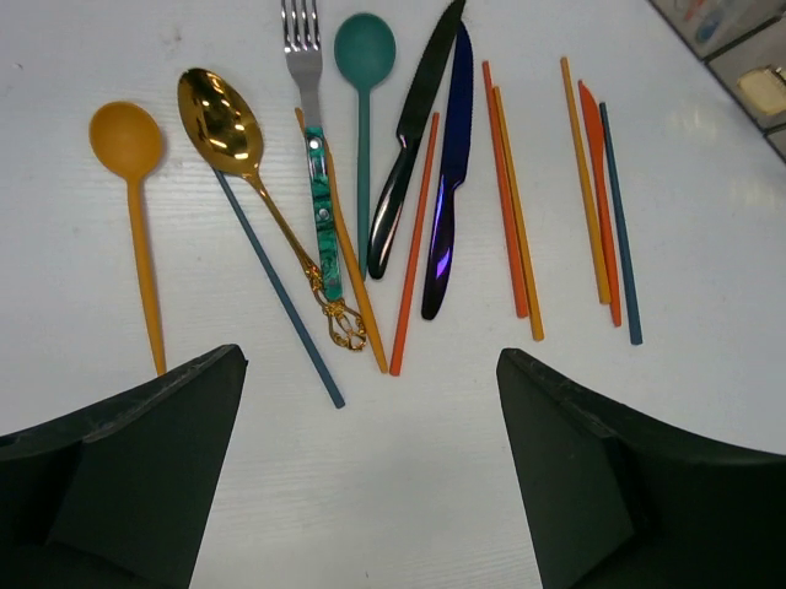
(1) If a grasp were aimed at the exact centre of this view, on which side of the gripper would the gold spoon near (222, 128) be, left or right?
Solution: left
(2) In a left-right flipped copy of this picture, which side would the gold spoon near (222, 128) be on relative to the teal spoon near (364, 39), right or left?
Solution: right
